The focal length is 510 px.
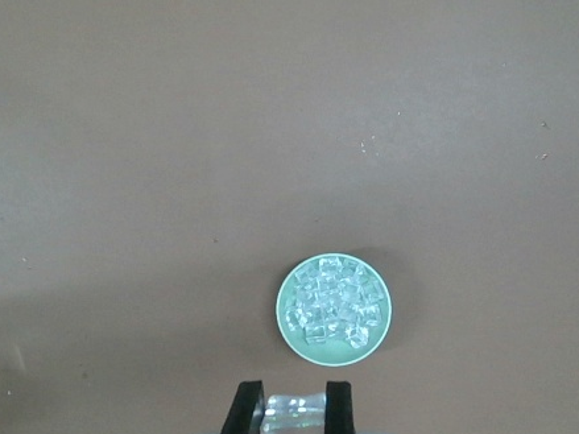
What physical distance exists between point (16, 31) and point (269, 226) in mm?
396

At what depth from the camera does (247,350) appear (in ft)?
2.16

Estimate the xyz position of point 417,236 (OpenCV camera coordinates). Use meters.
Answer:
(0.159, 0.025, 0.626)

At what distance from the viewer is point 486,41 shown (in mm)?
600

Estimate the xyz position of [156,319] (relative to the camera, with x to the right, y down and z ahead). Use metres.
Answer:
(-0.170, 0.132, 0.666)

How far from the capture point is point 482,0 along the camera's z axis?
597mm

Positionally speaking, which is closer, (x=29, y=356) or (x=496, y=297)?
(x=496, y=297)

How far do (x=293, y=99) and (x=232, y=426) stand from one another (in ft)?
1.76

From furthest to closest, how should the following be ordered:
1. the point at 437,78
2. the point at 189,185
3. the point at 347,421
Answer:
the point at 189,185, the point at 437,78, the point at 347,421

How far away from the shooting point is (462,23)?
602mm

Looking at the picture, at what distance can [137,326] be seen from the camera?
0.67m

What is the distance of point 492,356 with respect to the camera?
2.057 ft

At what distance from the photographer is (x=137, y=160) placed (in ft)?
2.14

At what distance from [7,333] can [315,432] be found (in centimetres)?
64.5

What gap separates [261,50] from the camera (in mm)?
628

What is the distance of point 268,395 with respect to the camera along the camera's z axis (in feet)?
2.16

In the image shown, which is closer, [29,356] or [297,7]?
[297,7]

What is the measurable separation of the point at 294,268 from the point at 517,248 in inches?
10.99

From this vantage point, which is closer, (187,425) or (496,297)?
(496,297)

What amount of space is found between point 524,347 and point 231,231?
39.8 centimetres

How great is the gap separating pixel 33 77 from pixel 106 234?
8.44 inches

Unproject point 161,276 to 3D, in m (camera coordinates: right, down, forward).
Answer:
(-0.162, 0.076, 0.662)

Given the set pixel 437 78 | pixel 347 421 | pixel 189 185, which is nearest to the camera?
pixel 347 421
